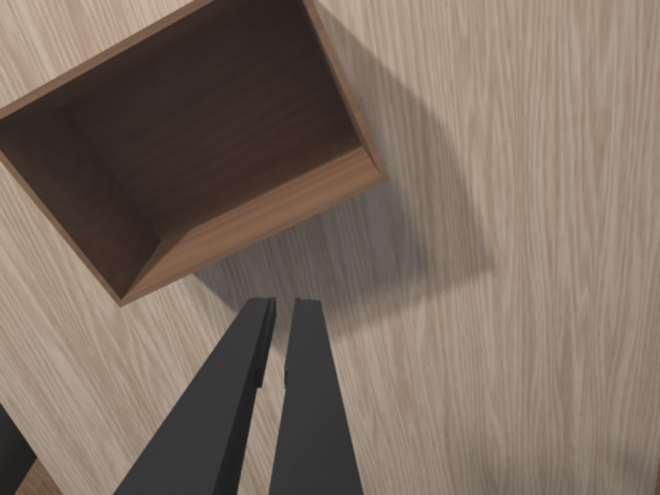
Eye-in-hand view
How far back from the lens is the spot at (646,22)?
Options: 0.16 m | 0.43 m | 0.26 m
0.26 m
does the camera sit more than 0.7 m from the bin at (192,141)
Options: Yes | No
No
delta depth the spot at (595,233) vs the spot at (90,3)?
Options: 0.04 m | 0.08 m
0.08 m
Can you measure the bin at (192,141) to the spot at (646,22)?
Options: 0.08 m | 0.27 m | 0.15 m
0.27 m
